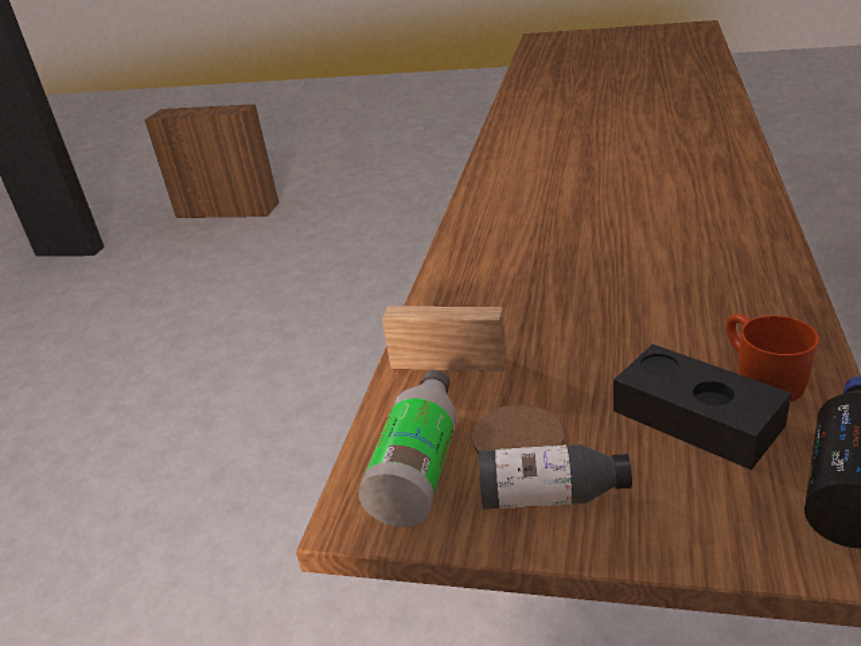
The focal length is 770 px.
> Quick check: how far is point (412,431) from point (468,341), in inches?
7.1 inches
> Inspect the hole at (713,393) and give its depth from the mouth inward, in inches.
0.5 inches
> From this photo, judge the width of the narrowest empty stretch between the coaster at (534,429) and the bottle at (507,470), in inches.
0.7 inches
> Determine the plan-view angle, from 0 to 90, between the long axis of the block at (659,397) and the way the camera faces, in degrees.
42°
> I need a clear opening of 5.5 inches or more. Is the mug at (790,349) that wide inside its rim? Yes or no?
no
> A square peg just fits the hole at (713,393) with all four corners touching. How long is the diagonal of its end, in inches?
1.5 inches
